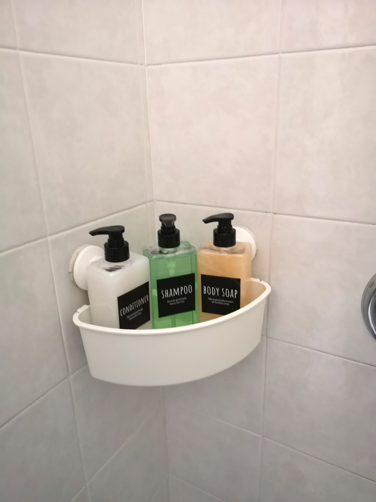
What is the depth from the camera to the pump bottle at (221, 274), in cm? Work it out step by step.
Opposite edges: (223, 213), (222, 315)
True size across the view: about 14.8 cm
Size in the image = sqrt((223 - 222)^2 + (315 - 213)^2) = 102 px
Focal length: about 390 px
Distance from the camera = focal length * true size / size in the image = 390 * 14.8 / 102 = 56.6 cm
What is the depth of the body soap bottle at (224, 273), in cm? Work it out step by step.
Opposite edges: (224, 212), (224, 315)
True size across the view: about 14.7 cm
Size in the image = 315 - 212 = 103 px
Distance from the camera = focal length * true size / size in the image = 390 * 14.7 / 103 = 55.7 cm
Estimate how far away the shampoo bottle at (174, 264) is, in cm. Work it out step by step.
Opposite edges: (164, 214), (179, 326)
True size across the view: about 16.3 cm
Size in the image = sqrt((179 - 164)^2 + (326 - 214)^2) = 113 px
Distance from the camera = focal length * true size / size in the image = 390 * 16.3 / 113 = 56.3 cm
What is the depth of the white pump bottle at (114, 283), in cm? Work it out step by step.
Opposite edges: (117, 225), (118, 328)
True size across the view: about 13.7 cm
Size in the image = sqrt((118 - 117)^2 + (328 - 225)^2) = 103 px
Distance from the camera = focal length * true size / size in the image = 390 * 13.7 / 103 = 51.9 cm
